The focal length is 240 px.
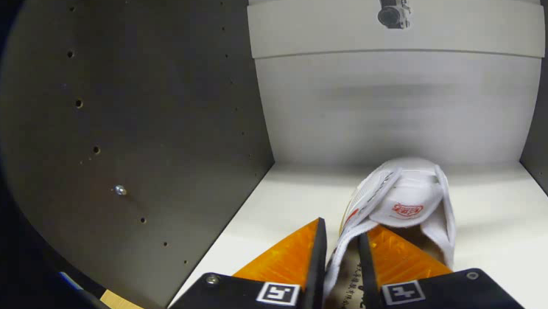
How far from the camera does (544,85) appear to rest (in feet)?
0.386

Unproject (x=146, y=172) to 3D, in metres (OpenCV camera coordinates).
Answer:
(-0.090, 0.017, 0.151)

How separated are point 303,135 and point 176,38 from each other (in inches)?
7.53

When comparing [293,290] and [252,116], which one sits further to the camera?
[252,116]

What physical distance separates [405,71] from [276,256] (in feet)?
0.724

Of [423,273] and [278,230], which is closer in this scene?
[423,273]

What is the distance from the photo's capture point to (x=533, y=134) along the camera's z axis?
0.499 ft

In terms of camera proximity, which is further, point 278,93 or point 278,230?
point 278,93

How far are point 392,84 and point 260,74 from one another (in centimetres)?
15.0

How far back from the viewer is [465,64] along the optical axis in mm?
168

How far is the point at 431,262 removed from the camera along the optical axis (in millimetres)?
79

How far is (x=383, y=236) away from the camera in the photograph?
0.113 meters

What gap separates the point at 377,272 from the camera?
83 millimetres

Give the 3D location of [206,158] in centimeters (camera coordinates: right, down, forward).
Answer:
(-6.0, 0.5, 20.8)

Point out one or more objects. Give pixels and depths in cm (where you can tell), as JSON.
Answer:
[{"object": "white shoe", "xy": [407, 200]}, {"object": "shoe cabinet", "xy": [146, 90], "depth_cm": 14.6}]

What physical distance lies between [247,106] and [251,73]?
0.044 metres

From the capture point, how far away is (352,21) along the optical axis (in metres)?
0.198

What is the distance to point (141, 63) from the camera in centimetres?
13.6
